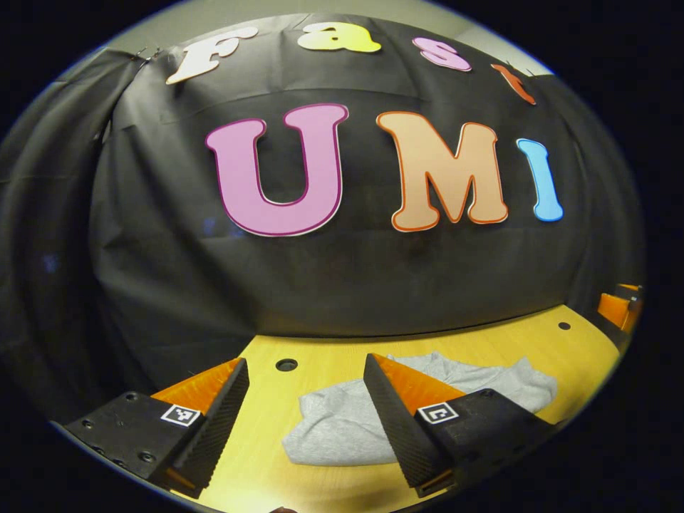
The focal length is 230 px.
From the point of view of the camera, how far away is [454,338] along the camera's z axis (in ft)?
1.73

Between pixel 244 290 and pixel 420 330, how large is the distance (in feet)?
1.49

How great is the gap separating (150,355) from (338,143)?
0.81 m

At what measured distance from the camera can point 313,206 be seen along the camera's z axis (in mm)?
454

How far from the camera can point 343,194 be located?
0.45 m

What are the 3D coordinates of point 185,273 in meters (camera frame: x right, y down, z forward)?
(-0.383, 0.047, 0.467)

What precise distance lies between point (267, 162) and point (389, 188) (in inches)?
10.54

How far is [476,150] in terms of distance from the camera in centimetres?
43.7

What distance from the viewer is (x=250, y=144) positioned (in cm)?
41.7

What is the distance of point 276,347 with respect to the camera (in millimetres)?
550

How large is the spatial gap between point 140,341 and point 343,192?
0.72m

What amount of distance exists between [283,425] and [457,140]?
0.77 meters

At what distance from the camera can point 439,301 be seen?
0.51 meters

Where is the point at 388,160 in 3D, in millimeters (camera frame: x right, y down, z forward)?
(108, -233, 449)

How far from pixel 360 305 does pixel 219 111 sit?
65.0 centimetres

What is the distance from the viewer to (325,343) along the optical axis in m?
0.57

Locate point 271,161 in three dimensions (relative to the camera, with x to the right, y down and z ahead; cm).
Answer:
(-14.3, -23.3, 43.2)

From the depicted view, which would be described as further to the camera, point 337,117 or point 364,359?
point 364,359

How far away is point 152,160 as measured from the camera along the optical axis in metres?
0.39
